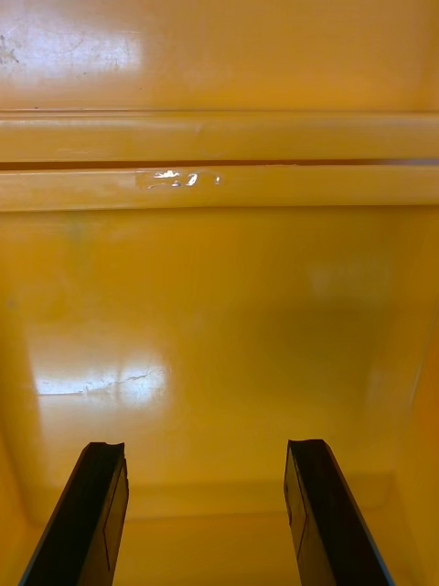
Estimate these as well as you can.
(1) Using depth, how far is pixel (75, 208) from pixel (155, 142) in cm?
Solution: 3.9
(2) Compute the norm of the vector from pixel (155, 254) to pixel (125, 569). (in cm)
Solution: 24.9
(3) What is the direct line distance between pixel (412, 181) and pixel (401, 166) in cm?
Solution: 0.8
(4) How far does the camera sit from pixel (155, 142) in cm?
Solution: 12.8
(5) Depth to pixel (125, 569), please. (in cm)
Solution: 27.6
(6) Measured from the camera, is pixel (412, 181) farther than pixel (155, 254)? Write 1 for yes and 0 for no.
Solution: 0
